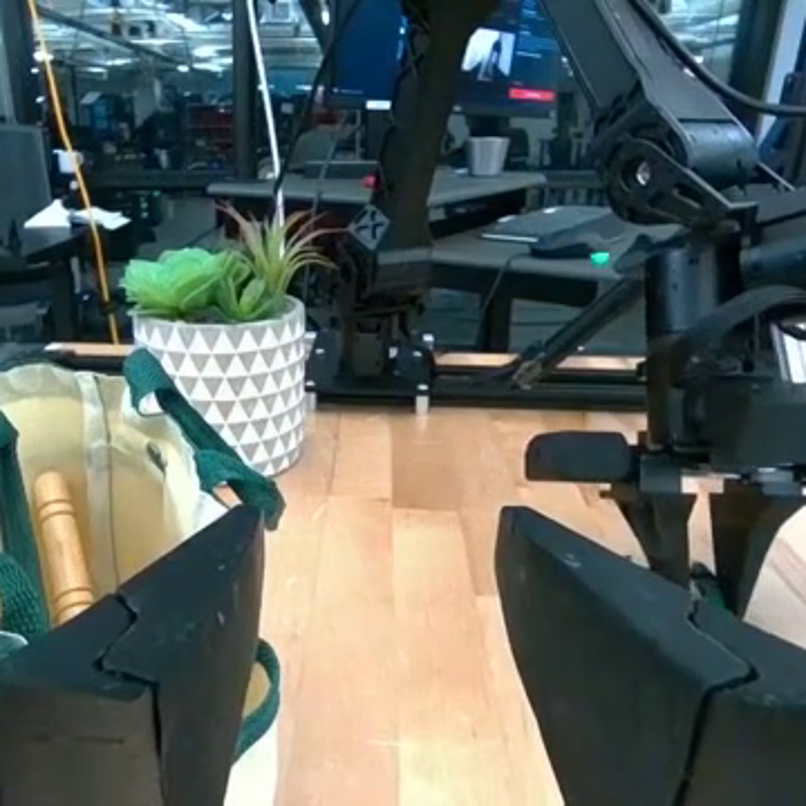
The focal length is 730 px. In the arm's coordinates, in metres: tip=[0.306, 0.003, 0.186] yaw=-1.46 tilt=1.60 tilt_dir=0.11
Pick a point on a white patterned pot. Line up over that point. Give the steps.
White patterned pot: pixel (231, 361)
Where the gripper would land: below the image
Offset right in the image ~ -0.067 m
Offset up in the image ~ 0.407 m
Image right, in the arm's axes = (cos(yaw), sin(yaw)) = (cos(-1.46), sin(-1.46)) = (0.111, -0.994)
Image up, in the arm's axes = (-sin(yaw), cos(yaw)) = (0.994, 0.111)
Move = offset right * image right + offset up * image up = -0.067 * (0.111, -0.994) + 0.407 * (0.994, 0.111) = (0.397, 0.112) m
Target = tip + move = (0.306, 0.003) + (0.397, 0.112) = (0.703, 0.115) m
Length of the move = sqrt(0.397**2 + 0.112**2) = 0.412 m
Lined up to begin with (within 0.02 m)? 0.412 >= 0.02, so no
